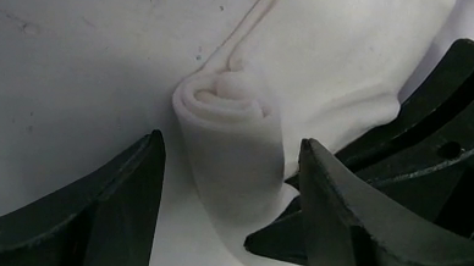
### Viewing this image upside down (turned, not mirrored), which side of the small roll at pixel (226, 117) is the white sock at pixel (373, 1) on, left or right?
left

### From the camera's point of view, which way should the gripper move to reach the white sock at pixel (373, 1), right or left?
right

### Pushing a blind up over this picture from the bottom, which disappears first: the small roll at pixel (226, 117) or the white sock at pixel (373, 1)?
the small roll

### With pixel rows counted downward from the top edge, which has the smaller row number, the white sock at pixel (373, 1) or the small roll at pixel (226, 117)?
the white sock

